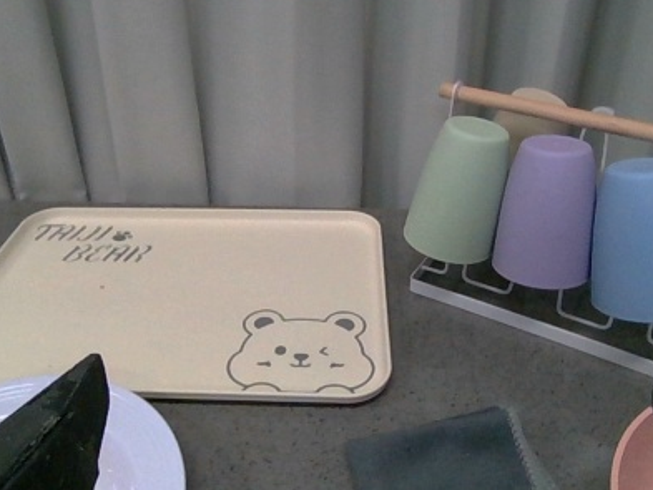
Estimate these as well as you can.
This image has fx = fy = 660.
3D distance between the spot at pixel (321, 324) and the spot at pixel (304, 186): 8 inches.
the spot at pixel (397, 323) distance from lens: 23 inches.
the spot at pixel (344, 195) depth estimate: 29 inches.
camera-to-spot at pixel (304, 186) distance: 29 inches.
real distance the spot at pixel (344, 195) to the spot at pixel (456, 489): 15 inches.
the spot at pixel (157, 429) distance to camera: 17 inches.
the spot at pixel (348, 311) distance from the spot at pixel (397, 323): 2 inches.
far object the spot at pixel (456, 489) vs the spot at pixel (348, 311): The spot at pixel (348, 311).
